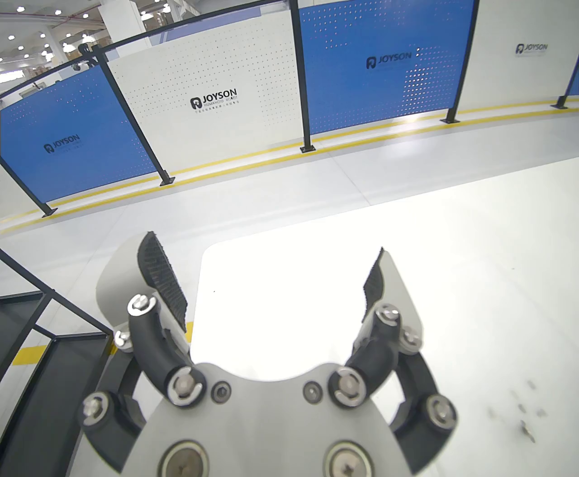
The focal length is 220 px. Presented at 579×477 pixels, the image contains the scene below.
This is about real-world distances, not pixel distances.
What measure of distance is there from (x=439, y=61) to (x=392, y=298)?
2599 mm

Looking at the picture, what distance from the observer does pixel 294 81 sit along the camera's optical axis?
1719 millimetres

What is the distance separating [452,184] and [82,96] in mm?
2844

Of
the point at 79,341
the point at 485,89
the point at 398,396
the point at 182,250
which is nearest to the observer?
the point at 398,396

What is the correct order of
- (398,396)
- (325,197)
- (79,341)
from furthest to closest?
(325,197)
(79,341)
(398,396)

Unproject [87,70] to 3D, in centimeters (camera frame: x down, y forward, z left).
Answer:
(-128.4, 147.1, 139.6)

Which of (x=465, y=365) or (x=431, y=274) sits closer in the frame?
(x=465, y=365)

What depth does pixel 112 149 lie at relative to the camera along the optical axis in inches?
74.79

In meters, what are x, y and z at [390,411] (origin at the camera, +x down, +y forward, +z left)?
(0.167, 0.201, -0.114)

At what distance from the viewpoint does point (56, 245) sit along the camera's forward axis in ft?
5.790

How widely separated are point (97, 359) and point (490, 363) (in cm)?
120.7

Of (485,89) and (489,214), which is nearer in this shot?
(489,214)

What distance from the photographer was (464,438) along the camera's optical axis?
17.3cm

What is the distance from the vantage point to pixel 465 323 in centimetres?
24.5

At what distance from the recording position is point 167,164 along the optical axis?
82.11 inches

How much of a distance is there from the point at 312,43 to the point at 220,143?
3.534ft

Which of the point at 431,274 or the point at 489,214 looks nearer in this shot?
the point at 431,274

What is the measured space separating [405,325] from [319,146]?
2.258m

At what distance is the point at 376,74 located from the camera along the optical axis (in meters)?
1.736

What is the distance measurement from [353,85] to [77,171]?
2.662 m

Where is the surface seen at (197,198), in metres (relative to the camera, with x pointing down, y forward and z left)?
(-0.369, 1.866, 0.655)

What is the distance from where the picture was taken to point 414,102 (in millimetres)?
1915

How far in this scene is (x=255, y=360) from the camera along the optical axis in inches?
10.20
